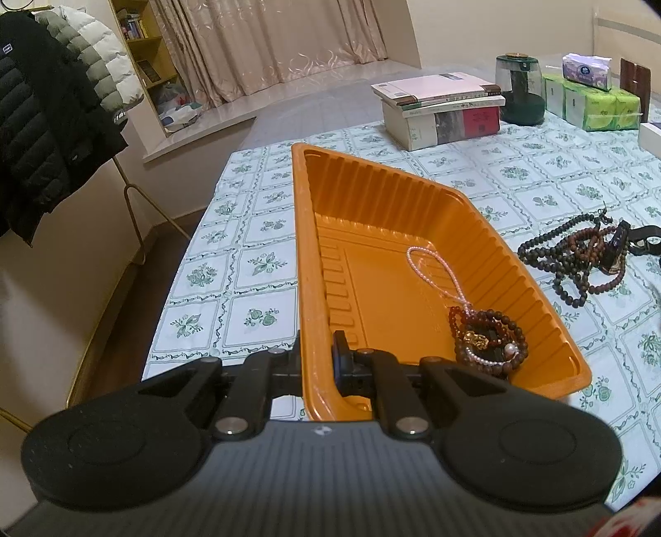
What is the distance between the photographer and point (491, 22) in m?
0.990

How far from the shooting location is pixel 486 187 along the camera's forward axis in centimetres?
40.7

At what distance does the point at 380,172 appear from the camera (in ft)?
1.016

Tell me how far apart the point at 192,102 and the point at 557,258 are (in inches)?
84.03

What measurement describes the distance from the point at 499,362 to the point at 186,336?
326 millimetres

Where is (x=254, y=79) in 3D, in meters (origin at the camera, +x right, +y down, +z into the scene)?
(-0.469, -1.237, 1.800)

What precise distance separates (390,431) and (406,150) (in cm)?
57.6

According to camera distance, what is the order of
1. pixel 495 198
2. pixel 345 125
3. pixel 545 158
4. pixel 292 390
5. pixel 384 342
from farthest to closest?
pixel 345 125 > pixel 545 158 > pixel 495 198 > pixel 384 342 > pixel 292 390

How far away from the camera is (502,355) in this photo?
0.668 feet

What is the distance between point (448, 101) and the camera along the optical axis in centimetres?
49.3

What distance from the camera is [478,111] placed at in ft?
1.667

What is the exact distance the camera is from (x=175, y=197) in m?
1.570

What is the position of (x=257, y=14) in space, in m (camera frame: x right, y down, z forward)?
(-0.428, -1.621, 1.505)

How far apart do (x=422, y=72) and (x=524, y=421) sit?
1.442m

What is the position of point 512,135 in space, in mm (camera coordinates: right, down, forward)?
(389, -258, 506)

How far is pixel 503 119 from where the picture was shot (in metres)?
0.581

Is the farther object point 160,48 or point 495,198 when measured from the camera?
point 160,48

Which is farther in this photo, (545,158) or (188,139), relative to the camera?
(188,139)

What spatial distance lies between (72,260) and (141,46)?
1.498 m

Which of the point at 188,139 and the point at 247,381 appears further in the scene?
the point at 188,139

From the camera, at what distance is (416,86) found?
1.766 feet

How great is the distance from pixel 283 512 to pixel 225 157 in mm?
1597

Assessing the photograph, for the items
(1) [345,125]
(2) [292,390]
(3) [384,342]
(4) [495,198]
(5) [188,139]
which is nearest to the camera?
(2) [292,390]
